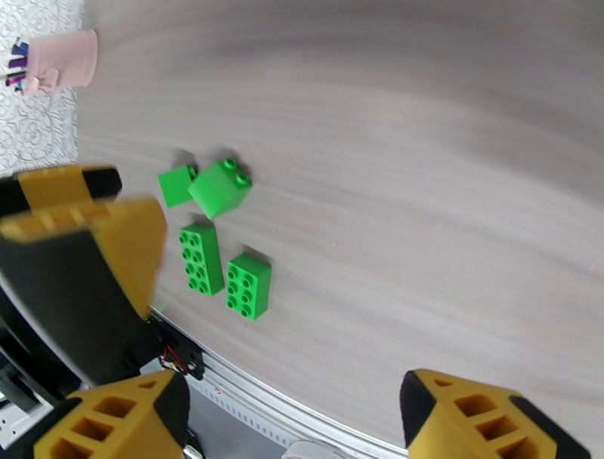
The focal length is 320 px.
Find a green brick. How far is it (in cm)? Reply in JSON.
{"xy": [198, 238], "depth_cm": 26.8}
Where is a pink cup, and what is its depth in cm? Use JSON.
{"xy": [61, 61], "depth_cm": 27.0}
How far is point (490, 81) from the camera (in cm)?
12.8
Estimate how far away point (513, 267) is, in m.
0.153
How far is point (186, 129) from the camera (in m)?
0.259
